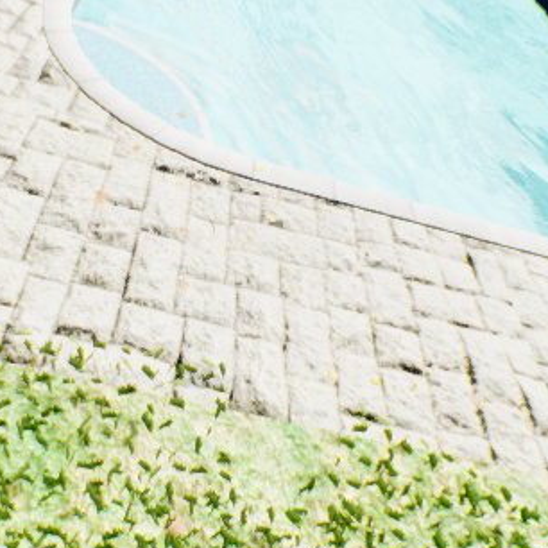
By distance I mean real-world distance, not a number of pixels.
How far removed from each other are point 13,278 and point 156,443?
1479 mm

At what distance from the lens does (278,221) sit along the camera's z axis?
514cm

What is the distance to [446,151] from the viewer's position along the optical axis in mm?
11669

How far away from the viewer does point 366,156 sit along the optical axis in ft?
34.2

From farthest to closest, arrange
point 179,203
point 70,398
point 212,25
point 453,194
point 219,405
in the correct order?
1. point 212,25
2. point 453,194
3. point 179,203
4. point 219,405
5. point 70,398

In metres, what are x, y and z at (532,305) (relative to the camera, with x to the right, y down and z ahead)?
(2.35, 0.24, 5.64)

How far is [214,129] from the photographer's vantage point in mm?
6466

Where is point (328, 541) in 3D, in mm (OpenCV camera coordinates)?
(284, 1473, 3511)

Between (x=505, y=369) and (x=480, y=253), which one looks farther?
(x=480, y=253)

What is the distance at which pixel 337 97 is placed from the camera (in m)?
11.8

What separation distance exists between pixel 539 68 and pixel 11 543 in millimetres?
14613

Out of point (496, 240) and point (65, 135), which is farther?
point (496, 240)

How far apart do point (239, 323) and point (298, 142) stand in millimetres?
4779

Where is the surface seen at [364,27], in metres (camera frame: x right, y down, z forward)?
(2.49, -6.91, 15.47)

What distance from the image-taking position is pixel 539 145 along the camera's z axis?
13.3m

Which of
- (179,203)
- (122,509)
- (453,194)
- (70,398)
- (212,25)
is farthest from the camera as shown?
(212,25)

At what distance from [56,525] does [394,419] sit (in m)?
2.30

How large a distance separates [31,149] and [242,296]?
2.20 m

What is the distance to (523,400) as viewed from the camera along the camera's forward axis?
4.82m

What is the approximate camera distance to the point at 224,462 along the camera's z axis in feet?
11.8

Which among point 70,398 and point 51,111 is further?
point 51,111

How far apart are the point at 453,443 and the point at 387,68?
37.6 feet

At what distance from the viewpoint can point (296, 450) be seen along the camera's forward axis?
383 centimetres
